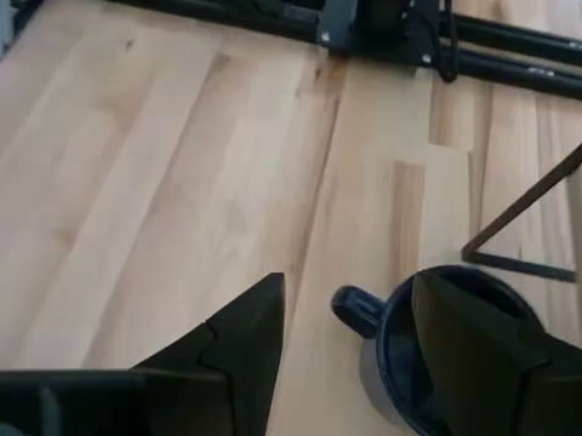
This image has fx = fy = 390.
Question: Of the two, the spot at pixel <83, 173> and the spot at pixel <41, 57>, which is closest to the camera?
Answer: The spot at pixel <83, 173>.

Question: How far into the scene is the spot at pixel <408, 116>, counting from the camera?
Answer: Roughly 39.0 centimeters.

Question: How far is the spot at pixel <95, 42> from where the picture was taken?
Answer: Roughly 41.9 centimeters.

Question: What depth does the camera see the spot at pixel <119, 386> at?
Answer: Roughly 3.6 centimeters.

